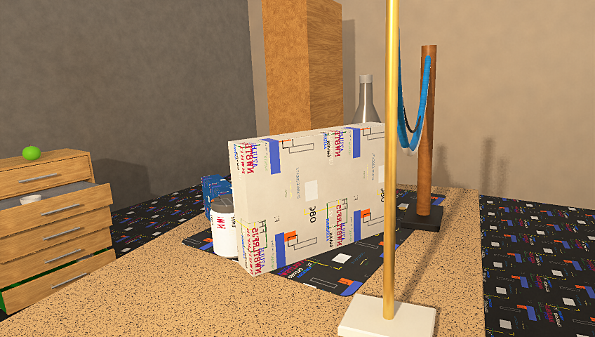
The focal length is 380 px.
Input: Depth estimate for the box at 306,193, please. Use m.
Output: around 0.63m
Input: Tell me if the surface at 226,191 is farther away than the surface at 326,99. Return a boolean.
Output: false
Input: Depth estimate for the surface at 213,293, please. Use m.
Output: around 0.57m
Input: Say whether the surface at 417,128 sits closer to the lens than the surface at 304,119 does. Return a boolean.
Output: true
Input: Quick one: depth of the surface at 277,132 (m)?
Output: around 2.22m
Input: Give me the depth of the surface at 46,44. Use m.
Output: around 2.41m
